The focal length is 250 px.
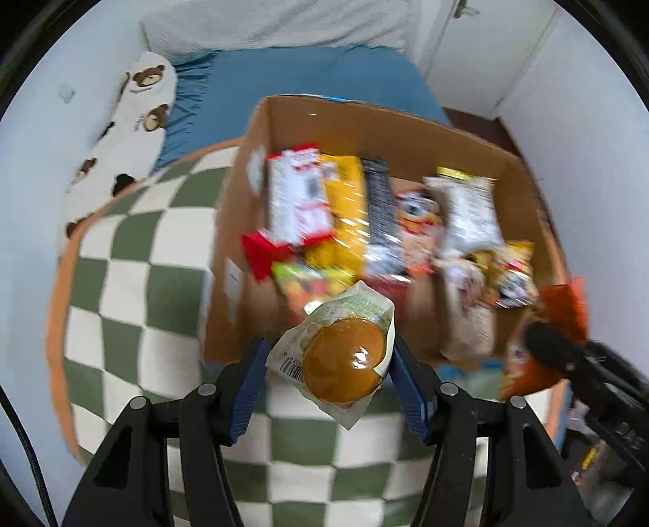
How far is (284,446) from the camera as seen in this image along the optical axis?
242 mm

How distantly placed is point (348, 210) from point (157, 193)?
291 millimetres

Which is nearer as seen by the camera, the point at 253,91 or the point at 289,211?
the point at 289,211

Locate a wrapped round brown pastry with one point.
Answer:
[345,357]

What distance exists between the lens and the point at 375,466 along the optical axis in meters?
0.252

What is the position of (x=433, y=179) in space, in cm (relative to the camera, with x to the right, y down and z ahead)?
(13.7, -11.4, 27.8)

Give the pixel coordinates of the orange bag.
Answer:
(560, 316)

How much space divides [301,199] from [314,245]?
53 mm

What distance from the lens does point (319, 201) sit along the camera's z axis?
0.811 feet

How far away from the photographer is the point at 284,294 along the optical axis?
0.822 ft

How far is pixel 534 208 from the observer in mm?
231

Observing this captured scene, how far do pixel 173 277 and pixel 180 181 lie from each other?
0.160m

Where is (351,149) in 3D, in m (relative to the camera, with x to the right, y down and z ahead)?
(0.033, -0.152, 0.286)

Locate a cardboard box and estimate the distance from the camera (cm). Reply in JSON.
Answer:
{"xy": [227, 260], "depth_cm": 20.7}

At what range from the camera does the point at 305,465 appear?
0.792 ft

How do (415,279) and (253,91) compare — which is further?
(253,91)

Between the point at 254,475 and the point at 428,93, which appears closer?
the point at 254,475

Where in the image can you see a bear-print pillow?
[134, 110]

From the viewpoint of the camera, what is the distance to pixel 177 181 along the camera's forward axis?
32.1 centimetres

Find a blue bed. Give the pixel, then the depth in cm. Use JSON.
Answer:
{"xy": [308, 77], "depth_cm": 90.0}

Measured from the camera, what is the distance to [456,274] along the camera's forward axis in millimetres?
271

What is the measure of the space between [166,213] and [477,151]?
1.376 feet
